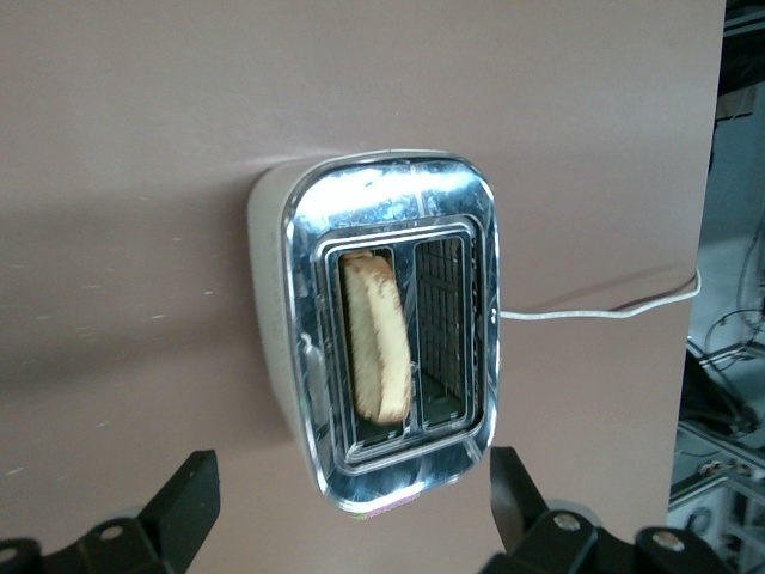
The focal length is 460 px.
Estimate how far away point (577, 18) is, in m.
0.52
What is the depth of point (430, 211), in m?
0.29
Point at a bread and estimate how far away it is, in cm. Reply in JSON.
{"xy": [380, 358], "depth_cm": 28.5}
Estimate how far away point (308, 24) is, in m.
0.41
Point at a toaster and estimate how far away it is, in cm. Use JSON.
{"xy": [412, 208], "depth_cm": 28.8}
